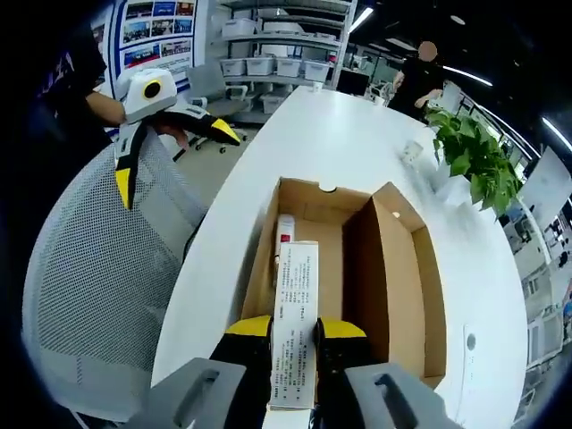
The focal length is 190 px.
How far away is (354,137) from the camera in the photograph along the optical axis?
2.041ft

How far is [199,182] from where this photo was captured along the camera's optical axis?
146.6 cm

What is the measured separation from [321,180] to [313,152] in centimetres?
13.1

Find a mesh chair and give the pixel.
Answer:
(97, 286)

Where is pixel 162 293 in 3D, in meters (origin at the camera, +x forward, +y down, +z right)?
(0.251, 0.107, -0.227)

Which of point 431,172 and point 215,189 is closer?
point 431,172

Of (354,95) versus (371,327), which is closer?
(371,327)

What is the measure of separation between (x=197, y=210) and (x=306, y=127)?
0.49 metres

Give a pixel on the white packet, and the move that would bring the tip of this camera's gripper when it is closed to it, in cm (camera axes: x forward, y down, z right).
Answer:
(295,331), offset (-2.7, 0.4, -1.1)

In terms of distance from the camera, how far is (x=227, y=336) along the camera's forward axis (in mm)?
80

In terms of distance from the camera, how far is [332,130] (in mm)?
625

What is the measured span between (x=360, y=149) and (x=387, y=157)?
4.09 inches

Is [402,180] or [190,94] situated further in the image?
[190,94]

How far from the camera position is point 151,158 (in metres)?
0.21

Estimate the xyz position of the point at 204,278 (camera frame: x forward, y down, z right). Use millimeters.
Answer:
(262, 74, -141)

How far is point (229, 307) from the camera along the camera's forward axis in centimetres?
24.3

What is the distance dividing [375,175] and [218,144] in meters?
1.92

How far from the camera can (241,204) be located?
0.36m

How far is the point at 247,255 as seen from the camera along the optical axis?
0.30 m
